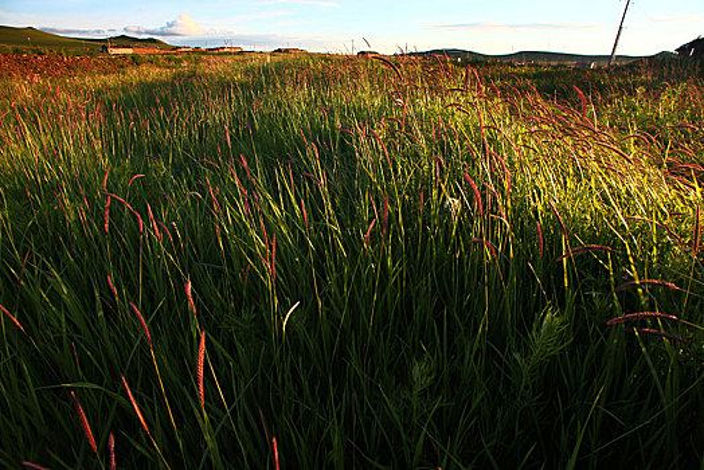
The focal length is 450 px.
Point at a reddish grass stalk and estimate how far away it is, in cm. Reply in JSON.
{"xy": [200, 368], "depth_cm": 66.0}
